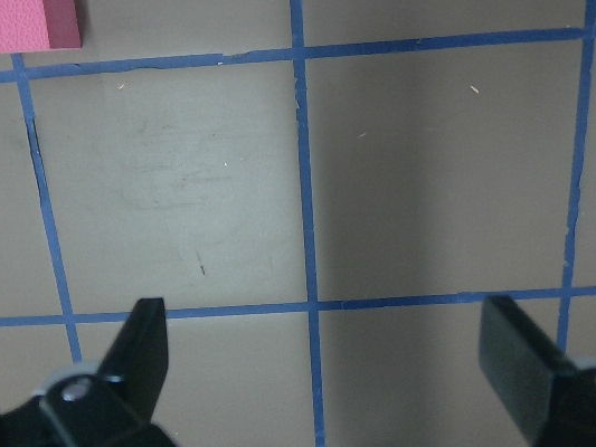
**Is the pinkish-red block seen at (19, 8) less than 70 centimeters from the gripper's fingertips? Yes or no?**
yes

